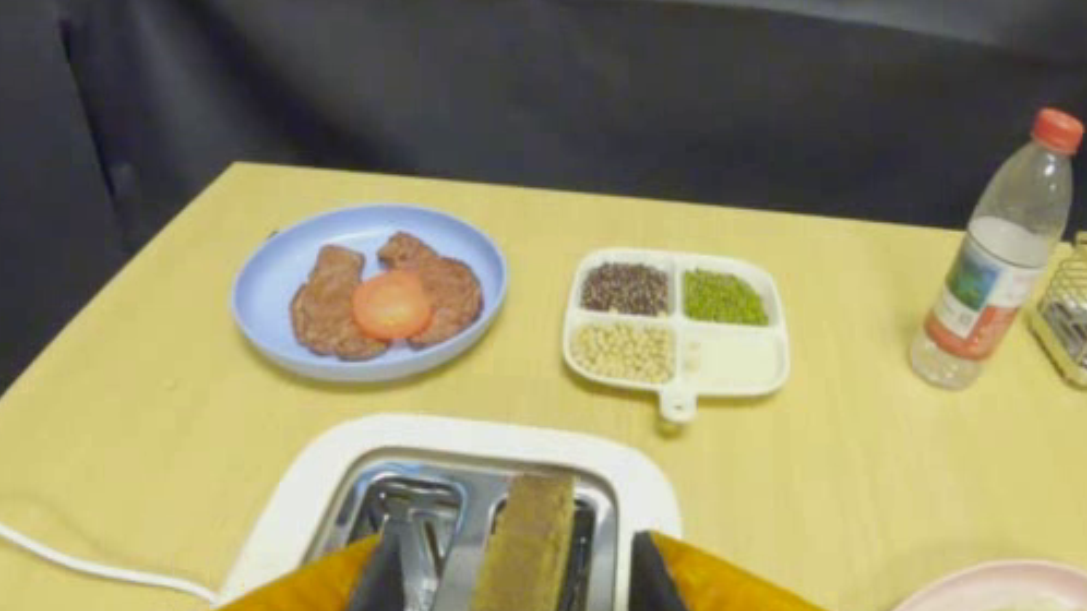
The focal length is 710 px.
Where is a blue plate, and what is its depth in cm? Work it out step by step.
Pixel: (267, 297)
Opposite edges: (232, 293), (503, 293)
Size in the image = 503 − 232 = 271 px
True size ≈ 20.4 cm
Depth = focal length × true size ÷ size in the image = 710 × 20.4 ÷ 271 = 53.4 cm
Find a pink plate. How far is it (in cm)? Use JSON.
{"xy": [1059, 583], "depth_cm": 26.5}
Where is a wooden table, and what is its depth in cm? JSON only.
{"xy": [874, 461], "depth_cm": 40.3}
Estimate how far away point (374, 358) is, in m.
0.447
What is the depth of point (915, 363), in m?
0.477
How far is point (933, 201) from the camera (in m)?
0.778
